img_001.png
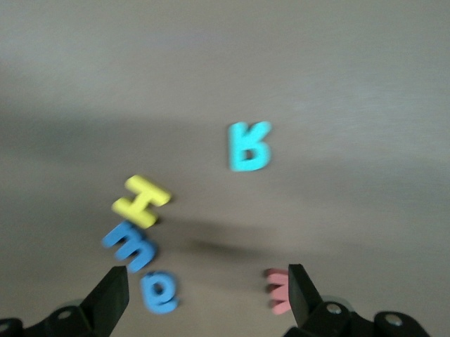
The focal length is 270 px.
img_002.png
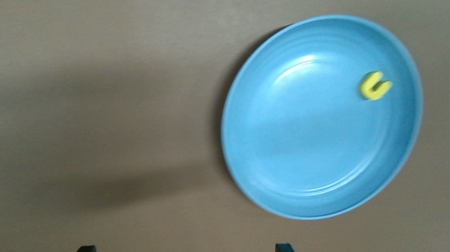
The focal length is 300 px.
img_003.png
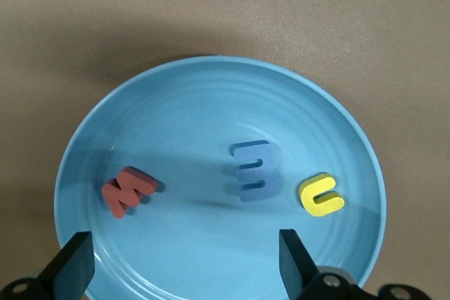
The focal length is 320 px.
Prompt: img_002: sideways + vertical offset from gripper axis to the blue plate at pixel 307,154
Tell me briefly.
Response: It needs 116 mm right and 26 mm up.

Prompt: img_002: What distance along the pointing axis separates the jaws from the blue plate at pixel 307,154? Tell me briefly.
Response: Around 151 mm to go.

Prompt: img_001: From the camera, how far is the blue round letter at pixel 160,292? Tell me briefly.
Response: It's roughly 215 mm from the lens.

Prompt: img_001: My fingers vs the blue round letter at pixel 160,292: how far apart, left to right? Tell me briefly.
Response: About 41 mm left, I think.

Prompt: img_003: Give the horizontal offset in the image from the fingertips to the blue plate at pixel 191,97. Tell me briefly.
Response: It's 1 mm right.

